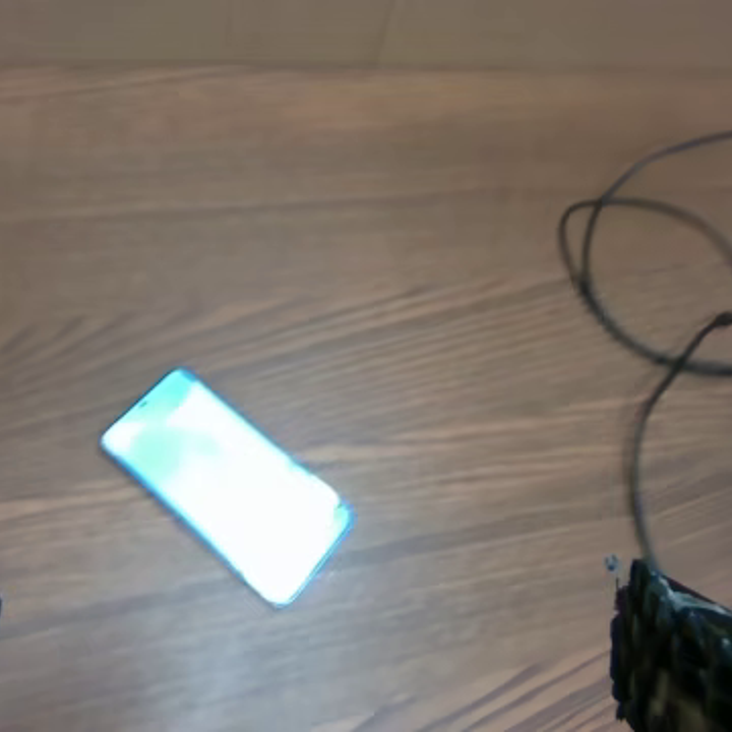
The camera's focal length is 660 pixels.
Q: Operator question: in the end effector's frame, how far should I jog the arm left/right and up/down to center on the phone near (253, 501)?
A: It's 37 millimetres left and 188 millimetres down in the gripper's frame.
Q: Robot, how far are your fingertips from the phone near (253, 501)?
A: Distance is 331 millimetres.
